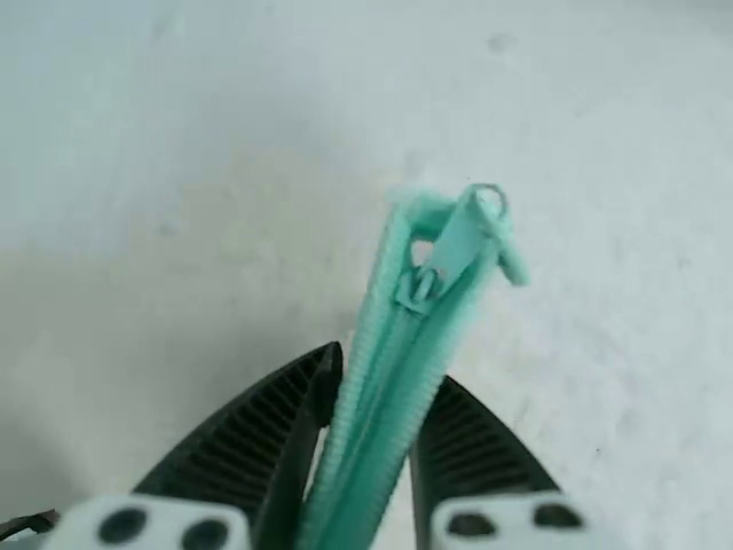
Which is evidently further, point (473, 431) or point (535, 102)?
point (535, 102)

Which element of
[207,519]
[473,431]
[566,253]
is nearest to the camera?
[207,519]

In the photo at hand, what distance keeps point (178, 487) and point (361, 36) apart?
0.267m

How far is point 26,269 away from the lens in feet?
0.956

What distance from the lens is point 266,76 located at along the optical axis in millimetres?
293

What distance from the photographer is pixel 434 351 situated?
0.359 feet

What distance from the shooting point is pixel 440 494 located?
3.39 inches

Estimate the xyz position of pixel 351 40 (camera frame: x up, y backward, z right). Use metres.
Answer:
(0.131, -0.290, -0.017)

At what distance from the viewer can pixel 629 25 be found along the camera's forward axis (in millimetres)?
282

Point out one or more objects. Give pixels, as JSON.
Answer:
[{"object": "zip slider", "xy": [418, 284]}]

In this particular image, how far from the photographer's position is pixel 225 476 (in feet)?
0.284

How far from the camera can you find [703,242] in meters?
0.277

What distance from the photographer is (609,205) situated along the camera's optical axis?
281 millimetres

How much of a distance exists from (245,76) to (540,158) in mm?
171

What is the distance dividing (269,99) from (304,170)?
0.147ft

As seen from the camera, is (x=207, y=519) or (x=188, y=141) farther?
(x=188, y=141)

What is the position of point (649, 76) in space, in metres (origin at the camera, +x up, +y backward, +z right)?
(0.108, -0.281, 0.146)

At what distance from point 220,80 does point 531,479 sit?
10.96 inches
